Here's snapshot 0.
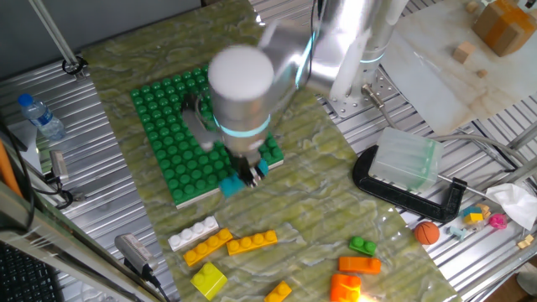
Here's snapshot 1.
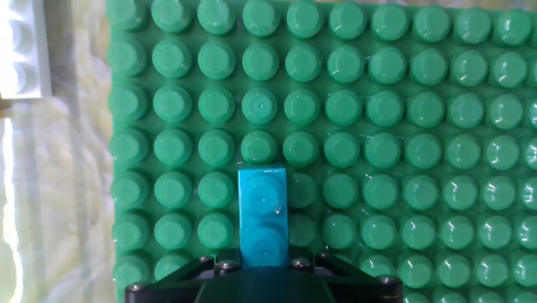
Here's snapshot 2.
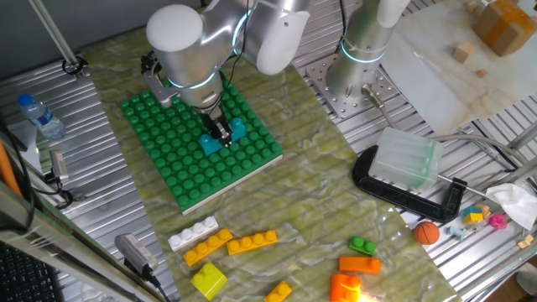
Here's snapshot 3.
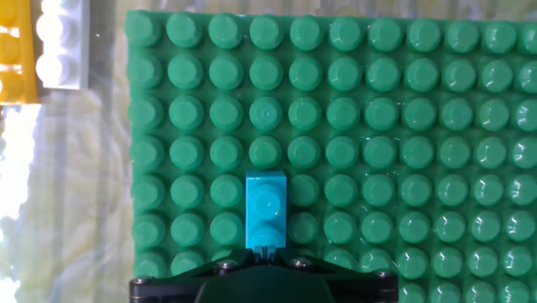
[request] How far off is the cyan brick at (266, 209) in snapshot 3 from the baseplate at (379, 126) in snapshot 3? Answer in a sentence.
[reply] They're about 115 mm apart.
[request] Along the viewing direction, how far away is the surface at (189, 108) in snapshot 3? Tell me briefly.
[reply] Estimated at 299 mm.
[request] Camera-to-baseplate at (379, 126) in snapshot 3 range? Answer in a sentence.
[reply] The depth is 310 mm.
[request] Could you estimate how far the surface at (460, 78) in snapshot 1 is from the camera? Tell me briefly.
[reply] Around 254 mm.
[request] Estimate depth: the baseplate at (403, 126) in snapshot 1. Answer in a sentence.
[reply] I'd say 260 mm.
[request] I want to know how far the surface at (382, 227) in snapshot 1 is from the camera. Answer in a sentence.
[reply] The surface at (382, 227) in snapshot 1 sits about 256 mm away.
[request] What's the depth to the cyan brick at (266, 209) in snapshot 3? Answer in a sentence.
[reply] The depth is 277 mm.
